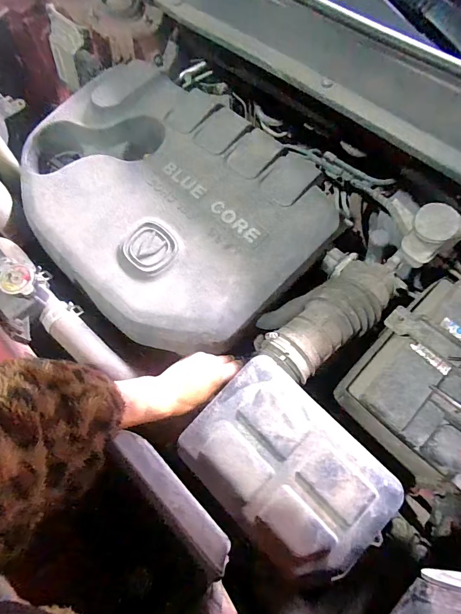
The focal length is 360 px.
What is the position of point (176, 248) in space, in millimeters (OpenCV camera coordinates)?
(-78, -85, 525)

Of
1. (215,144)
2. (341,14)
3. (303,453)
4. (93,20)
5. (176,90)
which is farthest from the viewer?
(93,20)

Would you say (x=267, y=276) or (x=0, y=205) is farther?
(x=0, y=205)

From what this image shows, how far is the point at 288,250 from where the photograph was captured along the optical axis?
0.515m

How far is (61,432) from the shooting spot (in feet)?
1.005

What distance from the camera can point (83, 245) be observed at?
21.95 inches

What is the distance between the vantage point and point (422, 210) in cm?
46.4

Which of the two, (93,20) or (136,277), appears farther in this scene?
(93,20)

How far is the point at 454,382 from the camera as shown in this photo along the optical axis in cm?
46.7

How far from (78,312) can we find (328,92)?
48.5cm

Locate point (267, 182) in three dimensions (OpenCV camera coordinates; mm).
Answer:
(56, -188, 542)

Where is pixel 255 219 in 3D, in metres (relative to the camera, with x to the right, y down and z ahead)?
(0.036, -0.128, 0.526)

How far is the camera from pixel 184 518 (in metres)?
0.341

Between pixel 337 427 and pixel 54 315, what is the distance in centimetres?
40.5

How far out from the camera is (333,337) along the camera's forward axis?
1.588ft

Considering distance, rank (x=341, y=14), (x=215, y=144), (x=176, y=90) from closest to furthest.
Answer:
(x=341, y=14), (x=215, y=144), (x=176, y=90)

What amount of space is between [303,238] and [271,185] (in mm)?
99

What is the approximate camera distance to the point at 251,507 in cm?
41.4

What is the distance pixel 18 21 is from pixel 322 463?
1.008 m

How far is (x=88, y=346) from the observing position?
19.90 inches

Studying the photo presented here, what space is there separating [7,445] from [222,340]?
0.984ft

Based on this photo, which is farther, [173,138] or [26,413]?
[173,138]

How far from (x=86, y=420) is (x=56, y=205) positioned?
40.4cm
